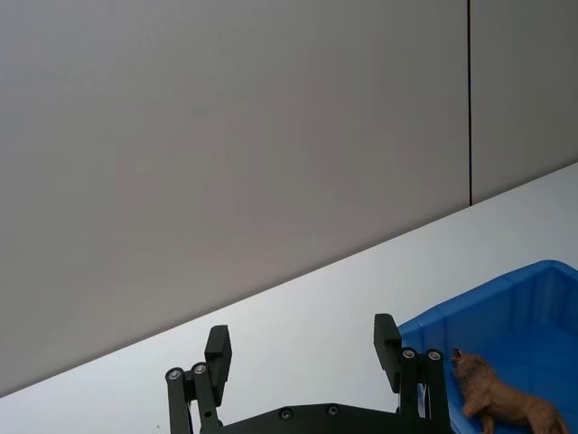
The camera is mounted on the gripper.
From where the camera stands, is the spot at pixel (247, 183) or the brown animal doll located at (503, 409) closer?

The brown animal doll located at (503, 409)

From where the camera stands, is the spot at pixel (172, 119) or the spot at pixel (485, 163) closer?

The spot at pixel (172, 119)

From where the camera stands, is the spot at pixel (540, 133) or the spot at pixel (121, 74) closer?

The spot at pixel (121, 74)

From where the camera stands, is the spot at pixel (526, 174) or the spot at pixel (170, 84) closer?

The spot at pixel (170, 84)

